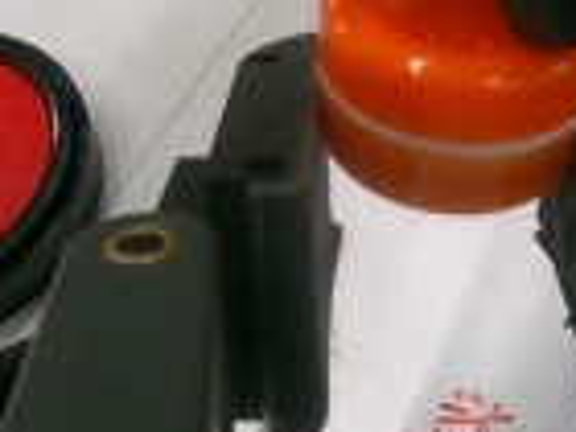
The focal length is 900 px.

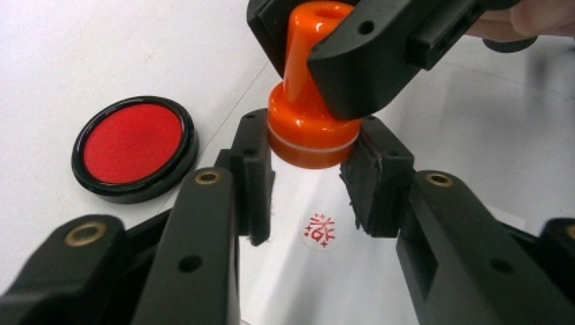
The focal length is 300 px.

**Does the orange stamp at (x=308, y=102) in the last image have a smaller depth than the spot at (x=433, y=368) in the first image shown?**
yes

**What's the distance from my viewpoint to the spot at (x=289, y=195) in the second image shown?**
roughly 161 mm

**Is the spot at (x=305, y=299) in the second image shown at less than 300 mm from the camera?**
yes

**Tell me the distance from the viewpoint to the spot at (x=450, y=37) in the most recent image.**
roughly 66 mm

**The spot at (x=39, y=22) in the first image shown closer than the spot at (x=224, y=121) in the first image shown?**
no

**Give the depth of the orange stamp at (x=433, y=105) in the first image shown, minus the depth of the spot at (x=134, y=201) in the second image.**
-76 mm

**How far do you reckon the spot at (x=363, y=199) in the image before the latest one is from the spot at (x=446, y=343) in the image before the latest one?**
roughly 34 mm

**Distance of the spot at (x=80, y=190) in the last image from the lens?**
roughly 167 mm

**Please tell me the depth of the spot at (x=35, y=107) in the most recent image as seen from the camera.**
roughly 201 mm

